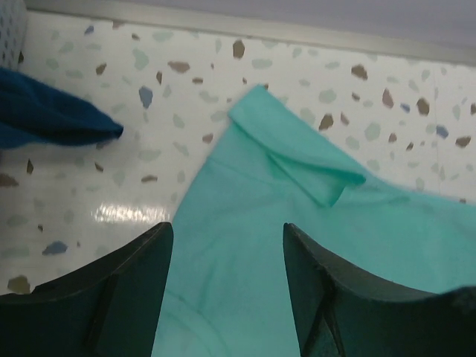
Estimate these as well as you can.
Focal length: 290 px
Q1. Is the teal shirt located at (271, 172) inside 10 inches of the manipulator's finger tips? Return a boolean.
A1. true

